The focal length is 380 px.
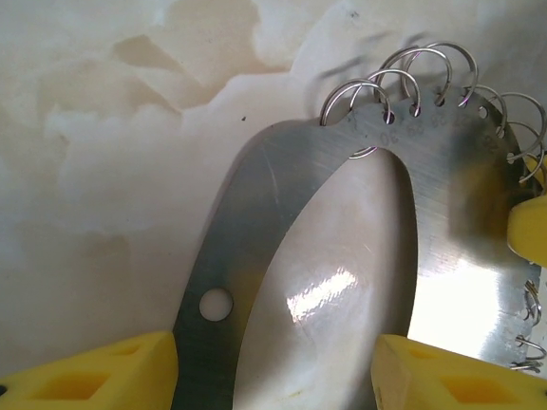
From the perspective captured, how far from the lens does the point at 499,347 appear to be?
14.2 cm

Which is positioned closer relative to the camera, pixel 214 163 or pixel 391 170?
pixel 214 163

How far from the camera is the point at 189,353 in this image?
3.81 inches

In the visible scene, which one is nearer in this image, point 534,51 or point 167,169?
point 167,169

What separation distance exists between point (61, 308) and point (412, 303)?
0.107 m

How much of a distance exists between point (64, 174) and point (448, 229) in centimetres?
11.8

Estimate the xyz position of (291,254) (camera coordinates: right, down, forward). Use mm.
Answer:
(5, 15, 109)

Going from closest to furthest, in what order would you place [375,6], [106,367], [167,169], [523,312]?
[106,367]
[167,169]
[375,6]
[523,312]

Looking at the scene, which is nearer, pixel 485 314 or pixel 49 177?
pixel 49 177

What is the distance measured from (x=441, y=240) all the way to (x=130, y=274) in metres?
0.101

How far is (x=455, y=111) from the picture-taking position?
0.127m

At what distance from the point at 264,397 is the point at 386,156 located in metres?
0.084

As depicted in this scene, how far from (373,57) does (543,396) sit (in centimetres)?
10.0

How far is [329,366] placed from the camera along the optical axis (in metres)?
0.116

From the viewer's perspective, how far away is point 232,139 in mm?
101

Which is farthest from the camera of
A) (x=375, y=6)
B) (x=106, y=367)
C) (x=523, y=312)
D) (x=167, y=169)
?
(x=523, y=312)

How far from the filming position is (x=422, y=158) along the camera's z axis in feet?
0.408

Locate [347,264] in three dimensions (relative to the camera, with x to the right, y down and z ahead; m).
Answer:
(0.023, 0.019, 0.118)

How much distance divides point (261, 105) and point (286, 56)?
0.017 meters

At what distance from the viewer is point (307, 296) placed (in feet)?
0.368

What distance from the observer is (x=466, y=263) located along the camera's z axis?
13.2 cm

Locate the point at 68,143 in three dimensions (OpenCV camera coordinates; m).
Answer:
(-0.046, -0.014, 0.084)

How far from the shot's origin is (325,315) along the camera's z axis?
4.53 inches
